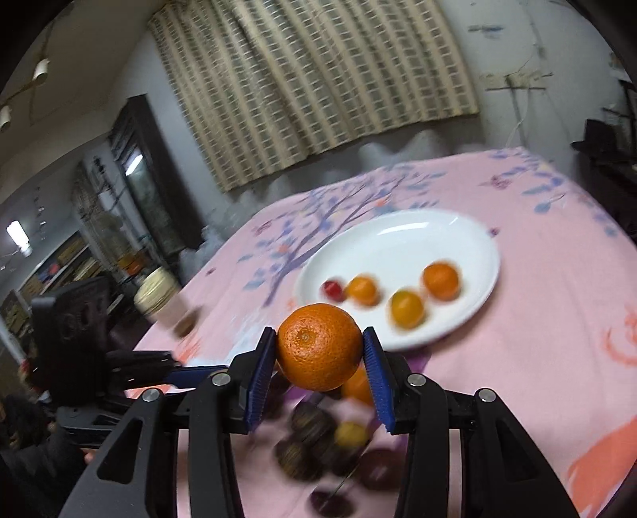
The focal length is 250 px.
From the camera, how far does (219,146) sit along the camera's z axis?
1.182m

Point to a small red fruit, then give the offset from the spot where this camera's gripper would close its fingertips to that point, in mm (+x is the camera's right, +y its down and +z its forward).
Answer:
[333, 290], offset (15, -14, 166)

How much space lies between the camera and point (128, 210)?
5.365 feet

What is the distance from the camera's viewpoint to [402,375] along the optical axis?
3.22 inches

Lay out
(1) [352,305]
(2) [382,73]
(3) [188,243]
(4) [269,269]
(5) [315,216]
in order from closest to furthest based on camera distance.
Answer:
(1) [352,305] → (4) [269,269] → (5) [315,216] → (2) [382,73] → (3) [188,243]

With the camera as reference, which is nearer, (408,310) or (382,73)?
(408,310)

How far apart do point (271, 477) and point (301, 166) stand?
49.49 inches

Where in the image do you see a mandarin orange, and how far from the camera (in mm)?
(319, 346), 105 mm

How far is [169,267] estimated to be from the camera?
1816 mm

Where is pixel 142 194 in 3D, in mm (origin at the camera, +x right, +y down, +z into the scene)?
(-1347, -586, 1437)

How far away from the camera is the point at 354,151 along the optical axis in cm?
104.9

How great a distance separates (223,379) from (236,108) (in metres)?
1.383

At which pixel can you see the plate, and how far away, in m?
[418, 235], 0.344 m

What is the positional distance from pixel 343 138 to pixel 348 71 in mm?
307

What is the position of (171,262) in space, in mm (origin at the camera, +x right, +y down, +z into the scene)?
(-1243, -73, 1783)

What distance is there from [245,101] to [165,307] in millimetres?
1017

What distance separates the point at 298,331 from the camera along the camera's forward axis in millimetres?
112

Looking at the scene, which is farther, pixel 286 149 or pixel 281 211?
pixel 286 149

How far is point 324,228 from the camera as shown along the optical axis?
1.689ft

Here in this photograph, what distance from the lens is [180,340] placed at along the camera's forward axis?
399 millimetres
